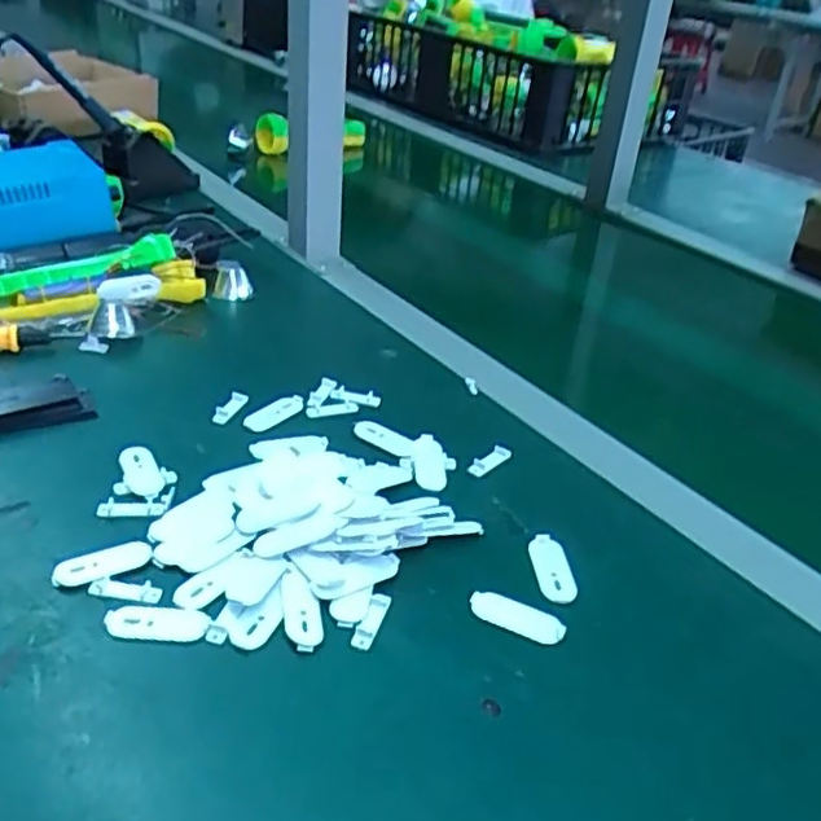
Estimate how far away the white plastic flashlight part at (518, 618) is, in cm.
42.3
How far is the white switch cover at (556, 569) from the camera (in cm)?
45.3
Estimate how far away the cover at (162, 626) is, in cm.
39.8
